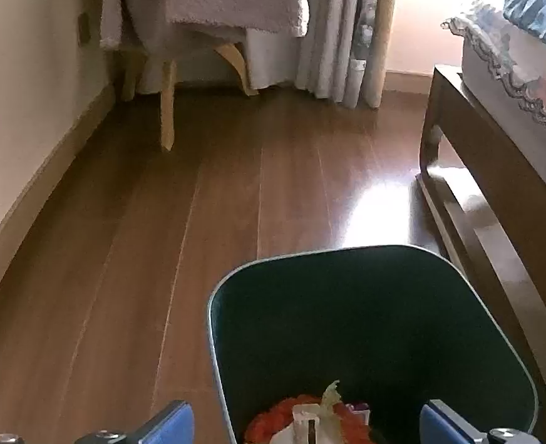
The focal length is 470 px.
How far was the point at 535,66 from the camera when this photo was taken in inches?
20.24

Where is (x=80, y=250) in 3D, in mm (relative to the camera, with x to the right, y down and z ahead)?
(-369, 44, 850)

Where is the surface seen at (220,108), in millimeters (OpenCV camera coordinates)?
(-152, -328, 1322)

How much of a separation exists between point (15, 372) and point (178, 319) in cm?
28.0

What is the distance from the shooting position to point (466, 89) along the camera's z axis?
0.82 meters

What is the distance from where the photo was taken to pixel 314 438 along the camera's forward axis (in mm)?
390

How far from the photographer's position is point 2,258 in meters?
0.80

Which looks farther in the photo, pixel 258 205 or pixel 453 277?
pixel 258 205

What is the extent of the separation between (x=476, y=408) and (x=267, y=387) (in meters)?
0.20

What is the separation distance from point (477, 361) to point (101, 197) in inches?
34.03

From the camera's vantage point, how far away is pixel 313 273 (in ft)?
1.23

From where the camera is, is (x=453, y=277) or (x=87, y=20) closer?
(x=453, y=277)

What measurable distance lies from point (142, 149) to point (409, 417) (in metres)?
0.94

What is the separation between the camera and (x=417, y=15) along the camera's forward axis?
137.2cm

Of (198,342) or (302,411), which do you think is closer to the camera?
(302,411)

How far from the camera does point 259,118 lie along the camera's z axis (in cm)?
126.2

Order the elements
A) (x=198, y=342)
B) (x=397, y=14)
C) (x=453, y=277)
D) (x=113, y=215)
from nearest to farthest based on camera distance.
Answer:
(x=453, y=277) < (x=198, y=342) < (x=113, y=215) < (x=397, y=14)

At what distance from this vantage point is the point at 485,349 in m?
0.30

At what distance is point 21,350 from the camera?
2.167 feet

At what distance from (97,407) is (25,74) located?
27.66 inches

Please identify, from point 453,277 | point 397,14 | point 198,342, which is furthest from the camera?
point 397,14

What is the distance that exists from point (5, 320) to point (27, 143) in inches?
15.40

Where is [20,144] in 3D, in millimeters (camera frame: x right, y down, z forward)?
(-527, -177, 878)
